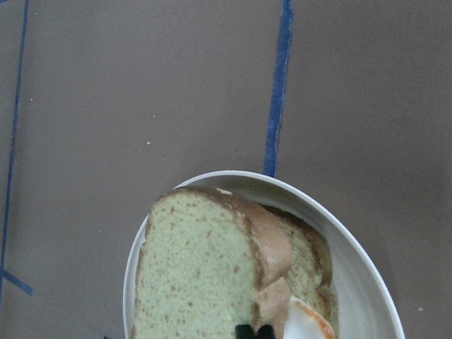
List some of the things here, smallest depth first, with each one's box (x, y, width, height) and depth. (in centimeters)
bread slice: [132, 187, 160, 152]; 15.6 cm
bread slice: [264, 206, 74, 130]; 17.8 cm
white bowl: [123, 170, 282, 169]; 18.2 cm
blue tape: [263, 0, 31, 177]; 22.3 cm

